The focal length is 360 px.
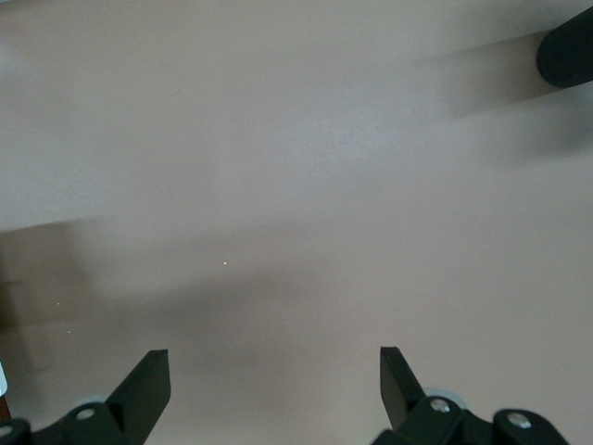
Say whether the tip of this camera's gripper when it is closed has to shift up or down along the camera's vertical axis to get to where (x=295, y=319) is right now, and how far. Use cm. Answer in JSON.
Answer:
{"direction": "down", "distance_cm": 10.9}

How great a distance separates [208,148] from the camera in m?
0.595

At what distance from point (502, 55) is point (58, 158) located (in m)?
0.749

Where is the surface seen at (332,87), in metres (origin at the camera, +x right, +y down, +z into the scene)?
(0.054, -0.220, 0.578)

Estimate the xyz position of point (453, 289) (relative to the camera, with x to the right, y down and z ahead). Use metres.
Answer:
(0.269, 0.114, 0.621)

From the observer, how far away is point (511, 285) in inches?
24.33

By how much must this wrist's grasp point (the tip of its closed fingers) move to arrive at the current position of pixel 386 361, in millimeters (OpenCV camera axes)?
(45, -7, -26)

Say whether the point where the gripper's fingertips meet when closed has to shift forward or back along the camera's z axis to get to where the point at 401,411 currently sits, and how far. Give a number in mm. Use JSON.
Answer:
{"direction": "back", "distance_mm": 40}

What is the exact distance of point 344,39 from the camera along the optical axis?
56.7 cm

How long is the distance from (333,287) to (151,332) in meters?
0.336

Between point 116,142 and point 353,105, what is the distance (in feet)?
1.307

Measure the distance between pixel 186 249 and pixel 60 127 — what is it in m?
0.292

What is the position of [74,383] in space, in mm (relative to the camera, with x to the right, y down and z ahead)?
(-416, 296, 659)

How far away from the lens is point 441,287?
0.621 meters

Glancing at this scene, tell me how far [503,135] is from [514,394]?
46.3cm

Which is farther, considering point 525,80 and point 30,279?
point 30,279

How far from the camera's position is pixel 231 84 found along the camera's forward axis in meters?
0.580

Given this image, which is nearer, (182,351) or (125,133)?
(125,133)

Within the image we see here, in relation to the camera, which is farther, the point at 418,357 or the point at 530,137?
the point at 418,357

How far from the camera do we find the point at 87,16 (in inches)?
22.42

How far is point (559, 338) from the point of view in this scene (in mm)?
630

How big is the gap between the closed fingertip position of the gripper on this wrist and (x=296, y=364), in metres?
0.520

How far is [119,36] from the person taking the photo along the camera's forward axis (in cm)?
57.3

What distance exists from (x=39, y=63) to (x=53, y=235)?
0.286 meters

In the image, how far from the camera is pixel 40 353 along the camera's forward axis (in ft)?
2.138
